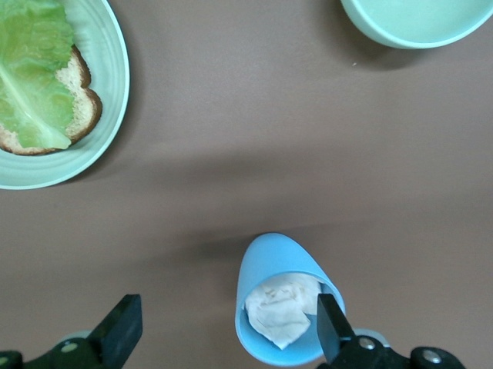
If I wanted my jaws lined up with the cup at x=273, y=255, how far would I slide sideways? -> Right: 1.2 inches
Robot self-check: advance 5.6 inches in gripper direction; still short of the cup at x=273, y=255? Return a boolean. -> False
